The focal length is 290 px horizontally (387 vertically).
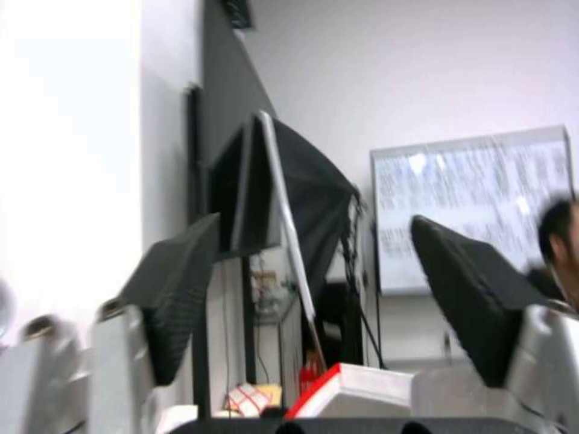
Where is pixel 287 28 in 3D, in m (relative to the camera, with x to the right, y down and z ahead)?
(-0.042, -1.372, 2.777)

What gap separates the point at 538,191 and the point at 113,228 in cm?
283.9

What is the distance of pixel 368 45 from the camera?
2639mm

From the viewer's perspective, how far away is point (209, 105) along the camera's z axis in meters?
0.705

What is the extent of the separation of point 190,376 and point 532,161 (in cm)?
269.8

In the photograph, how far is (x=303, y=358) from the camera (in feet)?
8.577

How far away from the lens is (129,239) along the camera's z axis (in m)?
0.766

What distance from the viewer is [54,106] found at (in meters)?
0.797

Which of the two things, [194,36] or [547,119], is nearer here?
[194,36]

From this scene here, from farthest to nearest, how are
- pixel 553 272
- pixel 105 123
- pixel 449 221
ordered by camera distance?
pixel 449 221 > pixel 553 272 > pixel 105 123

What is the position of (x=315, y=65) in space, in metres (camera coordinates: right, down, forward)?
(0.224, -1.073, 2.710)

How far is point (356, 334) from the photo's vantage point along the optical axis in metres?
2.359

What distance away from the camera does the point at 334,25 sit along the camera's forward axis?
270.4 centimetres

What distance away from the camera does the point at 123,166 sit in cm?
77.4

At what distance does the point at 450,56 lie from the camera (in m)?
2.516

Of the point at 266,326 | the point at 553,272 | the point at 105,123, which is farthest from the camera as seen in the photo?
the point at 266,326

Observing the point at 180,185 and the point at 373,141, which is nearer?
the point at 180,185

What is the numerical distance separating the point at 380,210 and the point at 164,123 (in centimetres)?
190.0

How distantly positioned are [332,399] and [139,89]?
2.492 feet

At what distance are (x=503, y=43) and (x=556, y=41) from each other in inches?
15.50

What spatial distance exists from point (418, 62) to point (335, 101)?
2.522 feet

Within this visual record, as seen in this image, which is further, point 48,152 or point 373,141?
point 373,141

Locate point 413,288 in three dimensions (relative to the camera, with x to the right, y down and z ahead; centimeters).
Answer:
(98.1, 42.2, 234.6)
